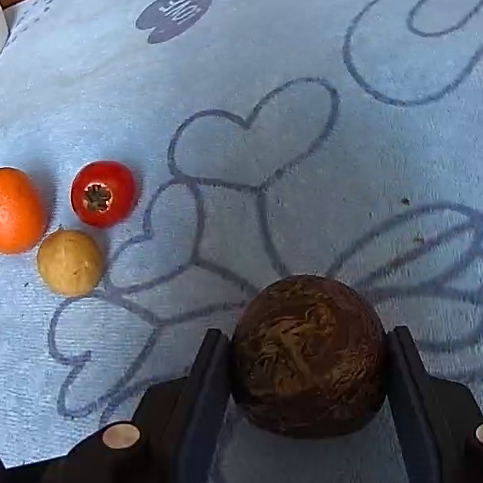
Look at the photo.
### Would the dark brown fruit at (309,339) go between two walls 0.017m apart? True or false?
false

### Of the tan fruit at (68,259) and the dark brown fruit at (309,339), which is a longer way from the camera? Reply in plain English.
In terms of distance to the camera, between the tan fruit at (68,259) and the dark brown fruit at (309,339) the larger belongs to the tan fruit.

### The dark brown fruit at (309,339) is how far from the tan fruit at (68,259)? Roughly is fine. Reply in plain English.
The segment joining the tan fruit at (68,259) and the dark brown fruit at (309,339) has a length of 11cm.

